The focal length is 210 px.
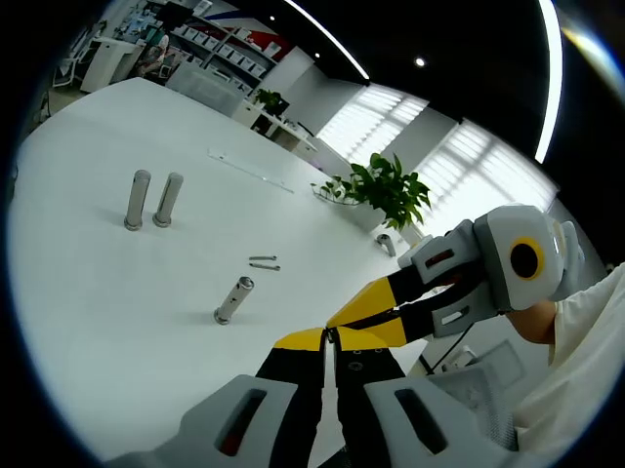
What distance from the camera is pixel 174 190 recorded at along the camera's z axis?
6.88 inches

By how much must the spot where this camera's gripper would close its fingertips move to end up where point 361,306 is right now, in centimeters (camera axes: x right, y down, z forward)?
(1.8, -1.6, 0.5)

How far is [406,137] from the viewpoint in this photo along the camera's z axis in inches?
105.52

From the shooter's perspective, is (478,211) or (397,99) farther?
(397,99)

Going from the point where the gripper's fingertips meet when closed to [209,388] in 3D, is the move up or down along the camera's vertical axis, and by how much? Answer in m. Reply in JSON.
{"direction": "down", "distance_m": 0.063}

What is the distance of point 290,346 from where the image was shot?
85mm

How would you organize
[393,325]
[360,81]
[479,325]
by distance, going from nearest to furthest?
[393,325]
[479,325]
[360,81]

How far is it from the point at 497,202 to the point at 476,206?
0.995 feet

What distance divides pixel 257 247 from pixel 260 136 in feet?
2.844

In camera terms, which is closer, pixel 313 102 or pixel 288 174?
pixel 288 174

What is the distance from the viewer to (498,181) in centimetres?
180.5

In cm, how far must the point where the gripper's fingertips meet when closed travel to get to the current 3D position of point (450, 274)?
9.2

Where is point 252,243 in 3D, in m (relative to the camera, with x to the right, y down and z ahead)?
(-0.114, 0.008, 0.304)

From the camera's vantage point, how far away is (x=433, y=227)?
2281 mm

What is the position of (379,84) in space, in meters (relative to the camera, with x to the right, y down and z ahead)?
(1.100, -3.194, 3.313)

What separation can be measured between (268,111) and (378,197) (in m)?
3.080

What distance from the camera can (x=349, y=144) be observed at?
3450 millimetres

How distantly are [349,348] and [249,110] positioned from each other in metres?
3.032

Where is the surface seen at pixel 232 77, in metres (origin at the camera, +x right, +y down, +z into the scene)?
(-2.122, -3.651, 3.265)

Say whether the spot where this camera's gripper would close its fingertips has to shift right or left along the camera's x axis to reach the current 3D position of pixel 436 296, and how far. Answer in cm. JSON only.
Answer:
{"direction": "right", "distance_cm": 7.5}

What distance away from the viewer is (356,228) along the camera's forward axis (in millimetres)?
862

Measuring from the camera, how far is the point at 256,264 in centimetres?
27.2

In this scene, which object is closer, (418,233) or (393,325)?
(393,325)

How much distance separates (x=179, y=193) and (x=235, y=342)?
0.759 feet

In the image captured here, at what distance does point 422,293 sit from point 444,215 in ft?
8.265

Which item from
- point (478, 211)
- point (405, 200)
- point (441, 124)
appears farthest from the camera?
point (441, 124)

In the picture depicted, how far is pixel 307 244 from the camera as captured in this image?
0.433m
